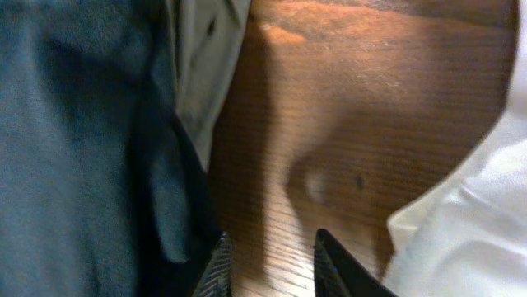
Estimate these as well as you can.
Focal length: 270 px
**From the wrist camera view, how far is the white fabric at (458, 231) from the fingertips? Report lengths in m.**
Approximately 0.076 meters

